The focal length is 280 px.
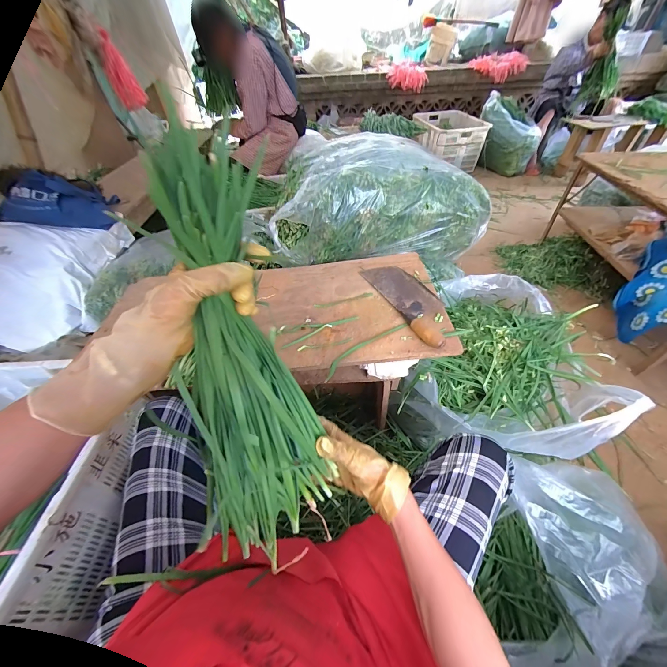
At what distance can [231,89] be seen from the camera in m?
1.63

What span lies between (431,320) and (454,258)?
515 millimetres

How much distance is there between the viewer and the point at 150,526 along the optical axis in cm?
39.6

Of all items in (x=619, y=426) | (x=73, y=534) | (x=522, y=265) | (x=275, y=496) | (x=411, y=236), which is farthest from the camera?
(x=522, y=265)

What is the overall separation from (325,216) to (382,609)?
77.2 cm

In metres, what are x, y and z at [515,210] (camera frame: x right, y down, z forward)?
(1.290, -0.871, 2.001)

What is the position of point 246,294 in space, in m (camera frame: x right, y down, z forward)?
(-0.082, -0.037, 0.267)

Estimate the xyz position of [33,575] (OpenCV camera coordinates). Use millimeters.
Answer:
(-548, 441, 515)

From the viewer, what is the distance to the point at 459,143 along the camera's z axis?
232.3cm

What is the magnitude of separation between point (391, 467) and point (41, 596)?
0.72m

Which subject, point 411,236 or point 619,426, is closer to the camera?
point 619,426

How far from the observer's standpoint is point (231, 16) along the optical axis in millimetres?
1329

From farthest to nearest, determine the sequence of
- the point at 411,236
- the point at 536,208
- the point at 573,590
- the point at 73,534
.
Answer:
the point at 536,208 → the point at 411,236 → the point at 73,534 → the point at 573,590

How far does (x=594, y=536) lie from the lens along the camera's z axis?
0.54 m

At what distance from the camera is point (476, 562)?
372 mm

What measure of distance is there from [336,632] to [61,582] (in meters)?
0.63

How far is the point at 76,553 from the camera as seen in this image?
1.962 ft

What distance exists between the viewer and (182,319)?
251 mm

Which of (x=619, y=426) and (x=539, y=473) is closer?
(x=619, y=426)

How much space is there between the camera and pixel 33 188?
84.5 cm

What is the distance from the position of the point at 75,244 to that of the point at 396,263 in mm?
994

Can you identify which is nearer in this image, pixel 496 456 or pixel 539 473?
pixel 496 456

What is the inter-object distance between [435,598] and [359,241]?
77.3 centimetres
